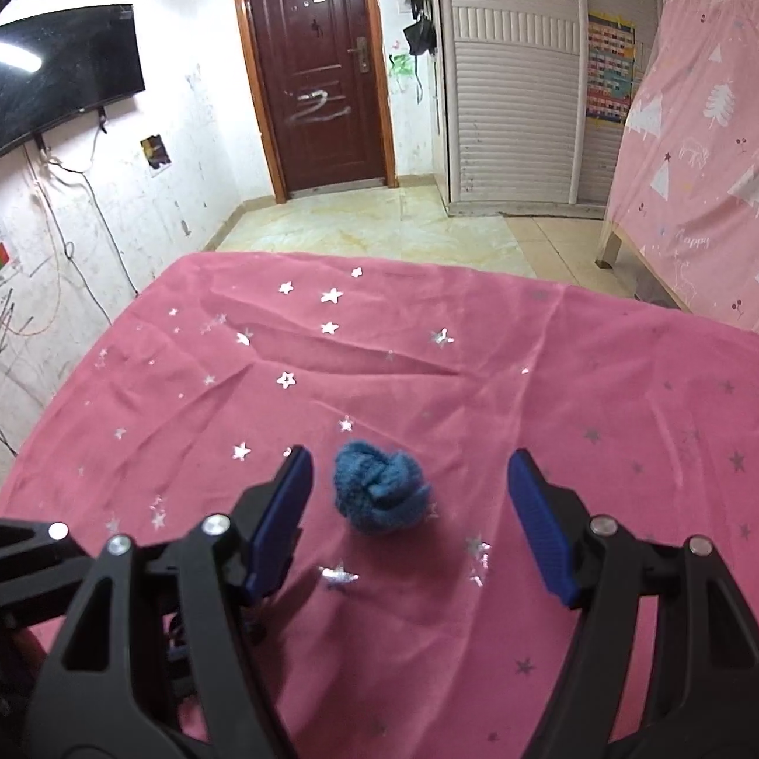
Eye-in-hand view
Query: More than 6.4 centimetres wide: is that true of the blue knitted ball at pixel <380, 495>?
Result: No.
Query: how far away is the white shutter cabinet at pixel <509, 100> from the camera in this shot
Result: Roughly 141 centimetres.
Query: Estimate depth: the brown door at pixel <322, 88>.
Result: Roughly 180 centimetres.
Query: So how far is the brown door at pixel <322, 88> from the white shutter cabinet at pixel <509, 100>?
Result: Roughly 125 centimetres.
